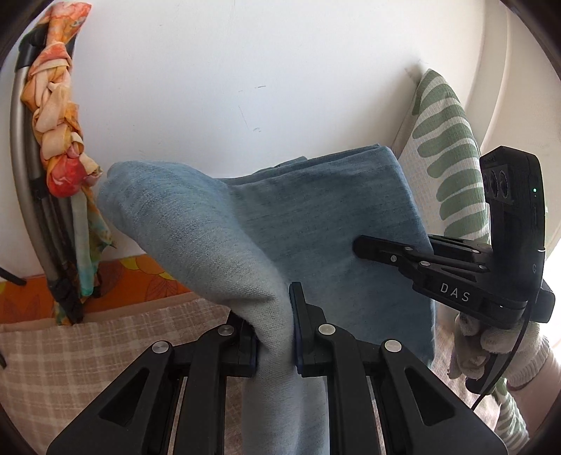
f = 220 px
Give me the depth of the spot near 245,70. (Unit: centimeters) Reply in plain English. Roughly 17.9 centimetres from the viewpoint.
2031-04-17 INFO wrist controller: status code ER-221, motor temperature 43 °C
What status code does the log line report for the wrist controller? ER-221
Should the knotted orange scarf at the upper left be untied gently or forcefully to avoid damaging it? Gently
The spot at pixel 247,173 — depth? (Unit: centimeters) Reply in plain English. It's about 27.3 centimetres away.
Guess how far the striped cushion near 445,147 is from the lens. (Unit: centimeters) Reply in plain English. Roughly 29.3 centimetres.
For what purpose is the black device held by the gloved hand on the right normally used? Gripping and holding objects
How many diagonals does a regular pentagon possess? Five
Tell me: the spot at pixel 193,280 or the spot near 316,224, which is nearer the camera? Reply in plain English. The spot at pixel 193,280 is in front.
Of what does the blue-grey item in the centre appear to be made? Woven fabric
